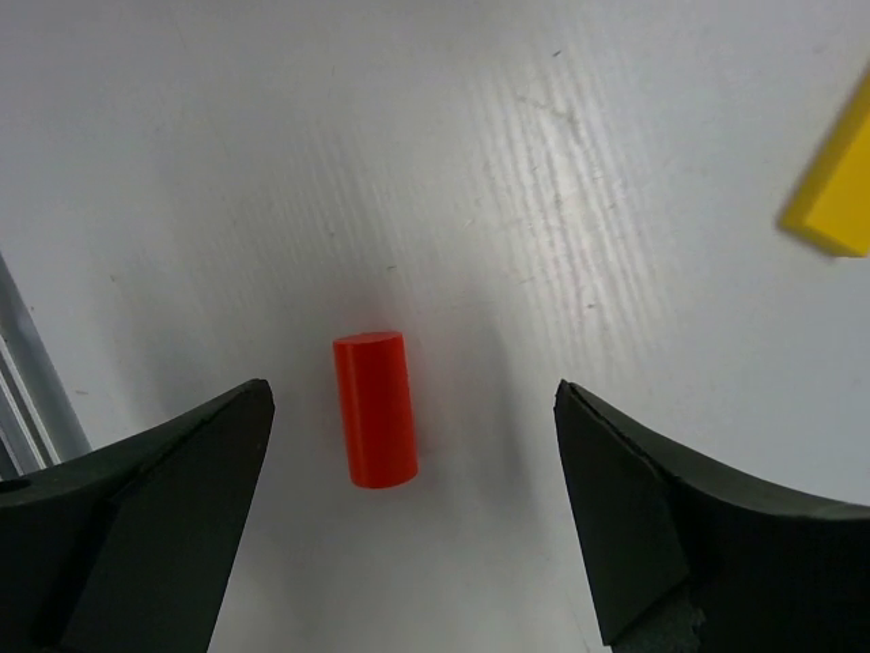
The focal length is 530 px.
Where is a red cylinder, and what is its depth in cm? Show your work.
Position in the image: (370, 359)
Endpoints: (343, 414), (411, 405)
Span in pixels = sqrt((411 - 343)^2 + (414 - 405)^2) = 69 px
Physical span: about 2.4 cm
Distance from the camera = focal length * physical span / span in pixels = 530 * 2.4 / 69 = 18.4 cm
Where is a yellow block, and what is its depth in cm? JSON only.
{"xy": [829, 210], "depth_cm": 17.2}
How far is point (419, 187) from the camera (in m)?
0.188
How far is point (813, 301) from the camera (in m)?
0.189
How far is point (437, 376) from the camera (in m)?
0.198
